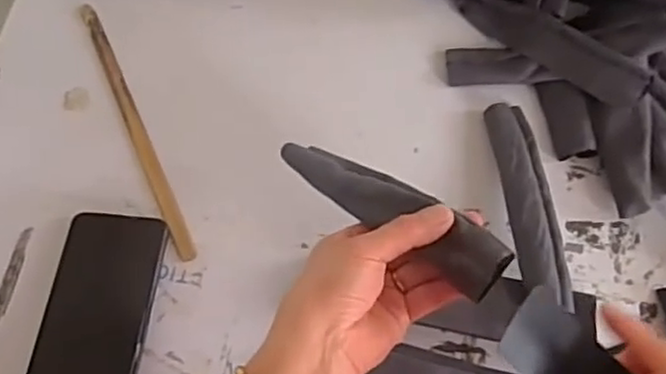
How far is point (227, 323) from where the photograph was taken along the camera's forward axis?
1.776 feet

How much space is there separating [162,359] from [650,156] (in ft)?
1.374

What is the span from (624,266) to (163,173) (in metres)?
0.385

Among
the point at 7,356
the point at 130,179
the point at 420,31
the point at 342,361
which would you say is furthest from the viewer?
the point at 420,31

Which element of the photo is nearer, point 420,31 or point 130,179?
point 130,179

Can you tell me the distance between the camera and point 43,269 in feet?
1.806

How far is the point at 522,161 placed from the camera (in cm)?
56.6

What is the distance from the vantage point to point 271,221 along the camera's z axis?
1.877 ft

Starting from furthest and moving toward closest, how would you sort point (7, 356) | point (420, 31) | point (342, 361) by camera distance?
point (420, 31)
point (7, 356)
point (342, 361)

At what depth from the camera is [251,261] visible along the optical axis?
558 mm

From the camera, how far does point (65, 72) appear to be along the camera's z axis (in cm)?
62.6

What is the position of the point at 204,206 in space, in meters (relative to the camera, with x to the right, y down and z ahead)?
(-0.106, 0.016, 0.578)

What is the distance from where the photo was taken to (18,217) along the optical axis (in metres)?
0.571

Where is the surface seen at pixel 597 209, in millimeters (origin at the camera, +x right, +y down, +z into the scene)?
(219, 19, 578)

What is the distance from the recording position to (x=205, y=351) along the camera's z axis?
1.750ft

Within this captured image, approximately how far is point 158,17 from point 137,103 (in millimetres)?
93

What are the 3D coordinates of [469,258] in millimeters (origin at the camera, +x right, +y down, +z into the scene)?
(79, 41, 401)

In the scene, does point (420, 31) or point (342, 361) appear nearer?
point (342, 361)

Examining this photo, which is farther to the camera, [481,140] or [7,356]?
[481,140]

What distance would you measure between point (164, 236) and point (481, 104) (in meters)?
0.293

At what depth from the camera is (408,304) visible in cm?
43.1

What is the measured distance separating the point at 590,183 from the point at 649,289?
97 mm

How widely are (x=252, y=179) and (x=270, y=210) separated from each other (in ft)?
0.109
